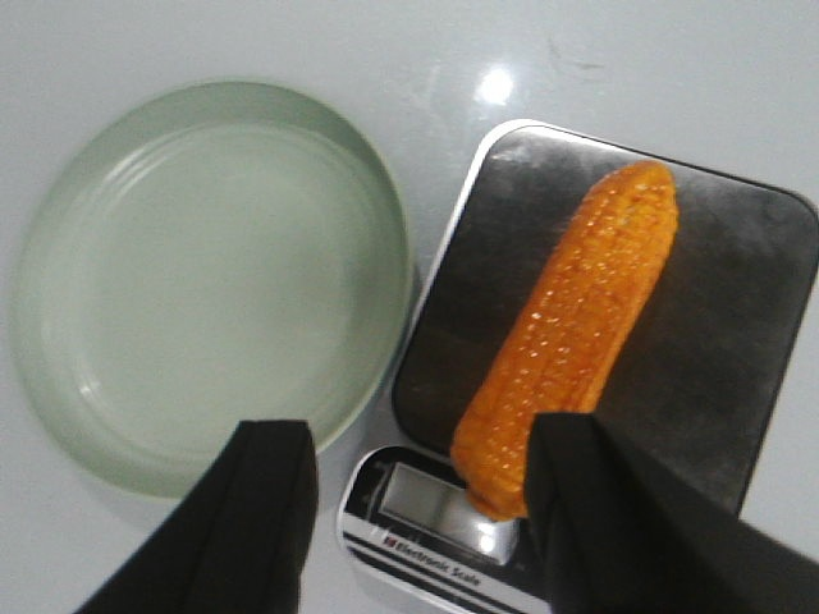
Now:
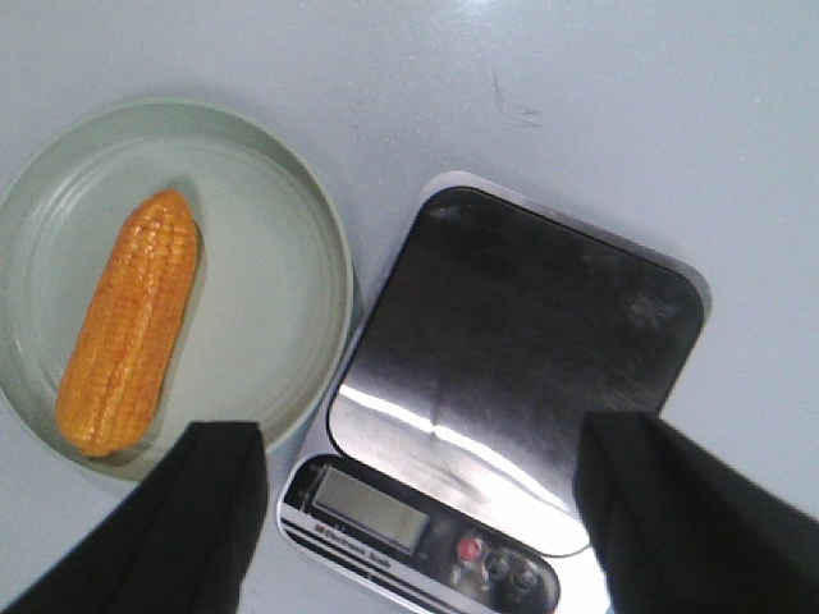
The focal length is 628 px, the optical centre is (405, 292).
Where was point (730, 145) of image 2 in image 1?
[810, 76]
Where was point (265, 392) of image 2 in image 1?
[317, 387]
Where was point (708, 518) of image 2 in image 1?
on the gripper
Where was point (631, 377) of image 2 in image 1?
[752, 315]
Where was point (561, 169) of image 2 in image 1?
[627, 119]
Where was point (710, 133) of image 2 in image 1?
[786, 67]
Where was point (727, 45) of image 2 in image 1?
out of view
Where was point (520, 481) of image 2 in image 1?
hidden
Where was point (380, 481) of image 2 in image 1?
[459, 474]
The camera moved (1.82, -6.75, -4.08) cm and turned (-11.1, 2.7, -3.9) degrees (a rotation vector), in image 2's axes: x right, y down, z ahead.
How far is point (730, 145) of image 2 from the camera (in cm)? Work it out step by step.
Same point in image 1: (810, 76)
Lens distortion: small
Without the rotation = (810, 76) rotated by (11.1, -2.7, 3.9) degrees = (820, -32)
Parallax in y = -32 - 145 = -177 px
Pixels from centre = -32 - 292 = -324 px
Depth = (focal length × move down - pixels from centre × move ahead) / parallax = (628 × (-6.75) - (-324) × (-4.08)) / (-177) = (-4239 - 1321.92) / (-177) = -5560.92 / (-177) = 31.4 cm
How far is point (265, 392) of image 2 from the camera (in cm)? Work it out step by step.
Same point in image 1: (317, 387)
Lens distortion: small
Without the rotation = (317, 387) rotated by (11.1, -2.7, 3.9) degrees = (285, 258)
Parallax in y = 258 - 392 = -134 px
Pixels from centre = 258 - 292 = -34 px
Depth = (focal length × move down - pixels from centre × move ahead) / parallax = (628 × (-6.75) - (-34) × (-4.08)) / (-134) = (-4239 - 138.72) / (-134) = -4377.72 / (-134) = 32.7 cm
